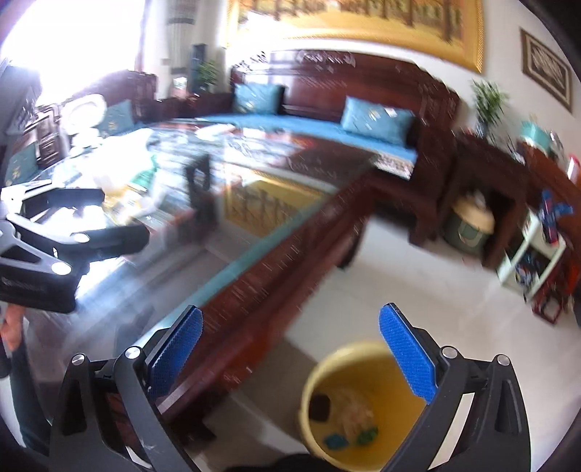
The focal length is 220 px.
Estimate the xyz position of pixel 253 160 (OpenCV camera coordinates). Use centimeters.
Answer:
(-8.1, -19.0, 47.9)

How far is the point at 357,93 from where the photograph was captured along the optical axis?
1.339 m

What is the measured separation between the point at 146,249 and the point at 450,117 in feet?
5.782

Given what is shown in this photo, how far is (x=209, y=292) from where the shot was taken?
0.192 metres

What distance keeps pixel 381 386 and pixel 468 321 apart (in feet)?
2.156

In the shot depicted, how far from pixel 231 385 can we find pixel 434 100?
5.930 feet

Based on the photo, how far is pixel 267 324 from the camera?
364 mm

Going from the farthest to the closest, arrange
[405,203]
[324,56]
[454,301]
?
[324,56], [405,203], [454,301]

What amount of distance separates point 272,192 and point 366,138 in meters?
1.218

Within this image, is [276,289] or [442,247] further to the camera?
[442,247]

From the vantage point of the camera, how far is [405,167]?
966 millimetres

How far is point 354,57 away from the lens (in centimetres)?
118.5

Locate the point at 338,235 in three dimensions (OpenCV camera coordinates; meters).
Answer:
(0.127, -0.023, 0.565)

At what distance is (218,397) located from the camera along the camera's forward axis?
0.887ft

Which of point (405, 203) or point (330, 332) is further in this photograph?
point (405, 203)

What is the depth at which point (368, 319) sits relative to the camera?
2.477 ft

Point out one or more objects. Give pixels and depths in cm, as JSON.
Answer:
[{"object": "bucket", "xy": [385, 374], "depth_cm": 42.9}, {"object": "pale wrapper", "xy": [354, 412], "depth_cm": 45.1}]

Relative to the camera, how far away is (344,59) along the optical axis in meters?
1.238
